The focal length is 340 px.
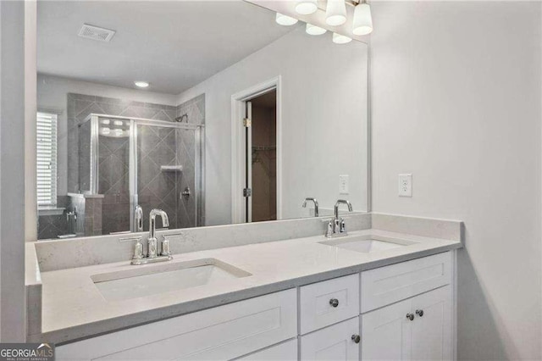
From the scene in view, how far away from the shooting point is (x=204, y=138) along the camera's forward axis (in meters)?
1.47

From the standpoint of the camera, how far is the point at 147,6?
4.42ft

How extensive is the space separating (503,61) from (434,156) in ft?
1.57

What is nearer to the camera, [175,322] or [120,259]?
[175,322]

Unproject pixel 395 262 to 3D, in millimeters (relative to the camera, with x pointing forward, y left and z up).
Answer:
(1296, -473, -312)

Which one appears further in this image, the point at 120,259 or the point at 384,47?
the point at 384,47

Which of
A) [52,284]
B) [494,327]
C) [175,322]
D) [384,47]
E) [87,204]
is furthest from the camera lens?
[384,47]

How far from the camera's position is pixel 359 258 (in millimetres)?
1261

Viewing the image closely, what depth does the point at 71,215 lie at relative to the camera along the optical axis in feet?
3.82

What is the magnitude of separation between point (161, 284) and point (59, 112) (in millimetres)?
679

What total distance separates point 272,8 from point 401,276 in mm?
1353

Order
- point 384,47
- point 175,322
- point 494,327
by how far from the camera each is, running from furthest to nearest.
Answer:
point 384,47 > point 494,327 > point 175,322

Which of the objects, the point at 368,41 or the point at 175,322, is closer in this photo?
the point at 175,322

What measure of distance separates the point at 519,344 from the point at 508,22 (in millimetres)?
1319

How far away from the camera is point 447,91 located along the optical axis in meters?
1.60

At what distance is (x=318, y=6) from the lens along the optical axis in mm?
1812

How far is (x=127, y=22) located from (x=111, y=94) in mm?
291

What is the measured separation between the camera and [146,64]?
135 centimetres

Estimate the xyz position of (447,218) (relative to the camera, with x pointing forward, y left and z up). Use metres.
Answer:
(1.62, -0.84, -0.18)

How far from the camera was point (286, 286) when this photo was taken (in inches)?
39.4

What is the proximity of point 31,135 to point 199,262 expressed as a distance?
66 cm

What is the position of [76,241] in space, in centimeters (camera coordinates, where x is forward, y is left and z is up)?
(116, 66, -21)

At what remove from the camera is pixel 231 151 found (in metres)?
1.56
